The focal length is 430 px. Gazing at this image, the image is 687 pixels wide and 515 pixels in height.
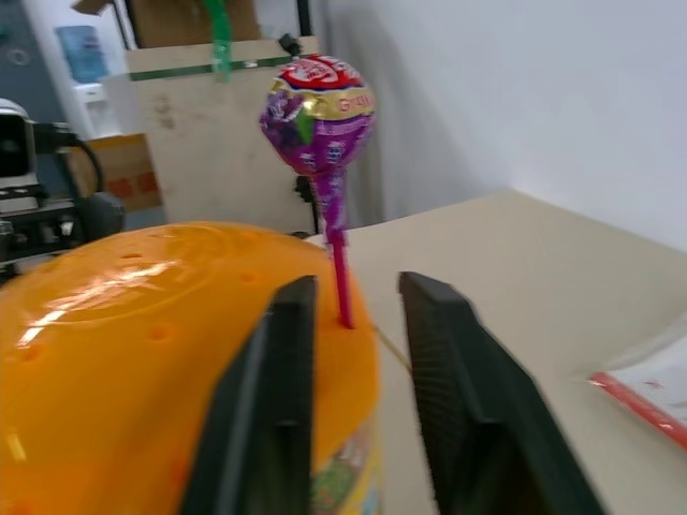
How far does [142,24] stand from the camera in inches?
34.72

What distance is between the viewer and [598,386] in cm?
31.9

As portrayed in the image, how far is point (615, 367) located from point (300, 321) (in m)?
0.351

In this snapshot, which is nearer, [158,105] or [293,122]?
[293,122]

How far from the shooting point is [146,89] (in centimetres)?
83.1

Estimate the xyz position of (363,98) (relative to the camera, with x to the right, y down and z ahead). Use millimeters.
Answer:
(6, -39, 105)

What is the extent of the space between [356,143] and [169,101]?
34.11 inches

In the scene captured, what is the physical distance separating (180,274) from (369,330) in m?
0.064

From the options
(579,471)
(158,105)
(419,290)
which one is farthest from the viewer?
(158,105)

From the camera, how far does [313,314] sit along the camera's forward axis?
79 mm

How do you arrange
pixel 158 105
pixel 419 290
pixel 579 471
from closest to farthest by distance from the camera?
pixel 579 471
pixel 419 290
pixel 158 105

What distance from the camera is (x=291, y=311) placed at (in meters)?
0.078

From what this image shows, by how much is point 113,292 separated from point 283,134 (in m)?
0.073

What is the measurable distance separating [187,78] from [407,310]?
897 mm

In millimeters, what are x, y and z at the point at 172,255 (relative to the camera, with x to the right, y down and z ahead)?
(-57, 0, 145)

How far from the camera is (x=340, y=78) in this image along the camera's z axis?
0.104m

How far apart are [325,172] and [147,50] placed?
87.9 cm

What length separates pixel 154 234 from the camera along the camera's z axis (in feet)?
0.525

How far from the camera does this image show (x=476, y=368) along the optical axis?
0.217 feet

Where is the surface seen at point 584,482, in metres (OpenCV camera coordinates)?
(0.033, 0.031, 0.057)

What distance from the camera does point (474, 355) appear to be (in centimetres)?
6.8

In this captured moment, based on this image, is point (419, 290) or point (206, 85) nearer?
point (419, 290)
